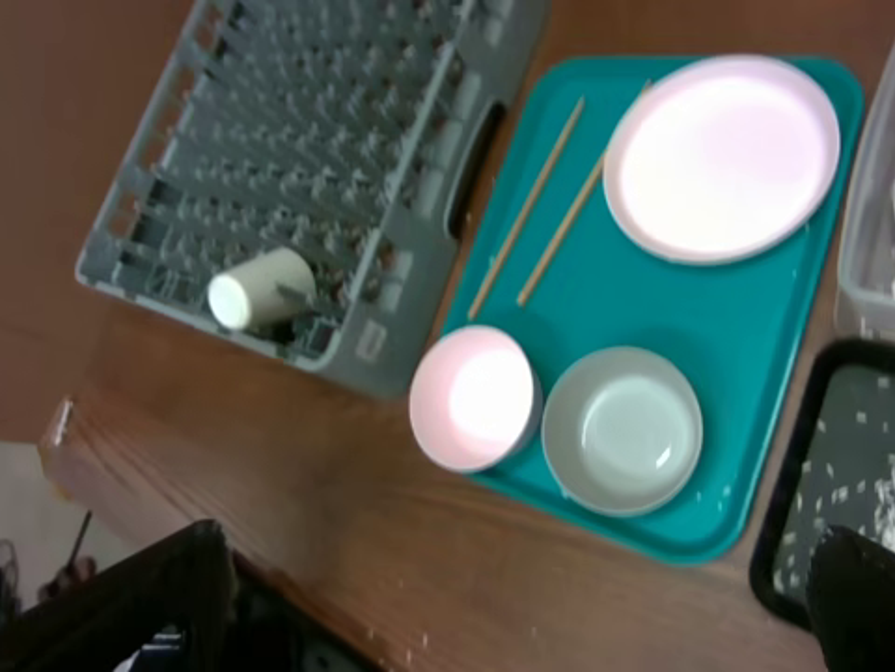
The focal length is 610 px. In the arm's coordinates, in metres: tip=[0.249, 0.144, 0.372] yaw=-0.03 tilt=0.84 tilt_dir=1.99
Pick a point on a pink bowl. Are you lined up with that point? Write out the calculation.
Pink bowl: at (474, 389)
Spot straight below the gripper: (752, 533)
Gap right in the picture: about -0.217 m
Gap up in the picture: about 0.118 m
Picture right, in the arm's axes = (cos(yaw), sin(yaw)) = (cos(-0.03), sin(-0.03)) = (1.000, -0.030)
Picture up, in the arm's axes = (-sin(yaw), cos(yaw)) = (0.030, 1.000)
Move = gap right * picture right + gap up * picture up = -0.217 * (1.000, -0.030) + 0.118 * (0.030, 1.000) = (-0.213, 0.125) m
Goal = tip + move = (0.249, 0.144) + (-0.213, 0.125) = (0.036, 0.269) m
Length of the move = sqrt((-0.213)^2 + 0.125^2) = 0.247 m
Lined up (within 0.02 m)? 0.247 >= 0.02, so no
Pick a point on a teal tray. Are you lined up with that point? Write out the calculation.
Teal tray: at (715, 316)
Spot straight below the gripper: (752, 533)
Gap right in the picture: about -0.012 m
Gap up in the picture: about 0.163 m
Picture right, in the arm's axes = (cos(yaw), sin(yaw)) = (cos(-0.03), sin(-0.03)) = (1.000, -0.030)
Picture up, in the arm's axes = (-sin(yaw), cos(yaw)) = (0.030, 1.000)
Move = gap right * picture right + gap up * picture up = -0.012 * (1.000, -0.030) + 0.163 * (0.030, 1.000) = (-0.007, 0.163) m
Goal = tip + move = (0.249, 0.144) + (-0.007, 0.163) = (0.242, 0.307) m
Length of the move = sqrt((-0.007)^2 + 0.163^2) = 0.163 m
Lined up (within 0.02 m)? 0.163 >= 0.02, so no
